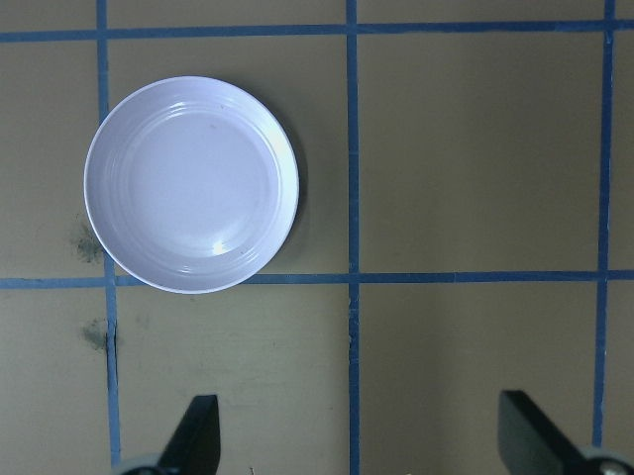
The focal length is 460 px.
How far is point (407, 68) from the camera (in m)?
0.44
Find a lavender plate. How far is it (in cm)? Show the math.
Position in the image: (190, 184)
Endpoints: (191, 76), (191, 293)
Size in the image = 293 − 76 = 217 px
Physical size ≈ 20.0 cm
Distance from the camera = focal length × physical size / size in the image = 460 × 20.0 / 217 = 42.4 cm
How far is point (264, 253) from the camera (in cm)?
43.7
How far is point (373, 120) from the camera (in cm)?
44.1
